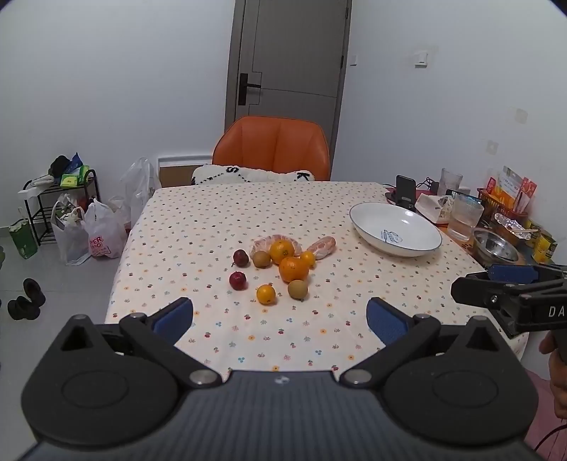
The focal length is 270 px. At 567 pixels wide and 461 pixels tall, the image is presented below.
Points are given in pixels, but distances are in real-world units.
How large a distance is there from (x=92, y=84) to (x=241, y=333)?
1.976 m

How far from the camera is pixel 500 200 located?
0.724m

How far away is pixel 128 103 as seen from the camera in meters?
1.429

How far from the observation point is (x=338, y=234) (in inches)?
20.84

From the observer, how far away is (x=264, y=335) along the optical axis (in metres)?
0.301

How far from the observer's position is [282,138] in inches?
41.14

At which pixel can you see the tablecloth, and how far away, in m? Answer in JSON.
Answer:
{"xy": [220, 227], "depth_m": 0.513}

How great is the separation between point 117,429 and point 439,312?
427 millimetres

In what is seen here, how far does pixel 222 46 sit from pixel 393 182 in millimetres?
1449

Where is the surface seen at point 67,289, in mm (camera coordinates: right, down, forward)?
(-1305, 321, 1195)

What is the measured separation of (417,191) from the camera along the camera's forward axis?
872 millimetres

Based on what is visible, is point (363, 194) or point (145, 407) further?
point (363, 194)

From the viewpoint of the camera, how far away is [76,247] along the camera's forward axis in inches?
52.85

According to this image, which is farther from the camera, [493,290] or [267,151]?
[267,151]

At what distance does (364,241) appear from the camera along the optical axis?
0.512 metres

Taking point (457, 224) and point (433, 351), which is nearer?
point (433, 351)

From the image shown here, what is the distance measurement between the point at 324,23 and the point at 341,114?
77.0 centimetres

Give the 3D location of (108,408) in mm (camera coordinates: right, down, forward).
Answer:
(-39, 38, 40)
